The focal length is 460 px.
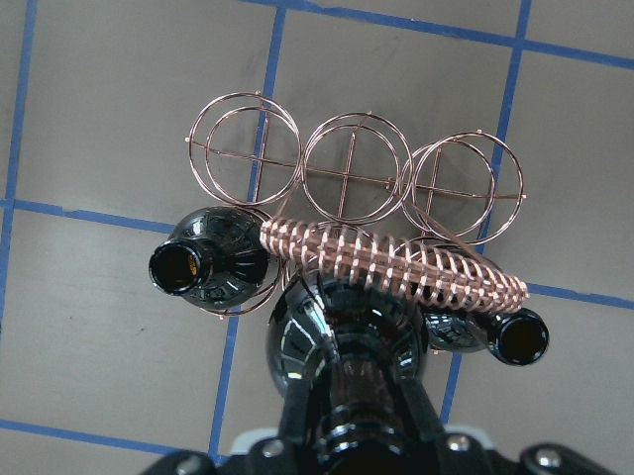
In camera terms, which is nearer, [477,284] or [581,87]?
[477,284]

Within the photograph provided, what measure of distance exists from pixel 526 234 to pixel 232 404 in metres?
0.357

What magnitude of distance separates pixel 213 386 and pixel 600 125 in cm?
48.2

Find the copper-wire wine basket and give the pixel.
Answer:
(396, 259)

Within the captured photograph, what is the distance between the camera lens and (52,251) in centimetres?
47.0

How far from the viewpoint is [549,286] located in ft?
1.567

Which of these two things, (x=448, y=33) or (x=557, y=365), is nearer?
(x=448, y=33)

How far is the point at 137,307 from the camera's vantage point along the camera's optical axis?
0.477 m

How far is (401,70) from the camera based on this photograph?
45.5cm

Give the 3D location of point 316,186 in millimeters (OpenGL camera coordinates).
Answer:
(-7, 49, -466)

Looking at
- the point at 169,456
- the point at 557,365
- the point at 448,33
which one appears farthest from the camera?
the point at 557,365

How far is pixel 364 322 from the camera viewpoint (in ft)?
0.612

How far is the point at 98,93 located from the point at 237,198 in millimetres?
172

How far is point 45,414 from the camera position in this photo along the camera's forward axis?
48.8 cm

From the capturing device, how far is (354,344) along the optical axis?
17.2 cm

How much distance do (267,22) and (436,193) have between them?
239 mm

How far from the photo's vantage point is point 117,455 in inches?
19.43

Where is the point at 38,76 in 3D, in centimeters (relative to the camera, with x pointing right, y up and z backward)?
(-28.3, 15.7, -45.3)
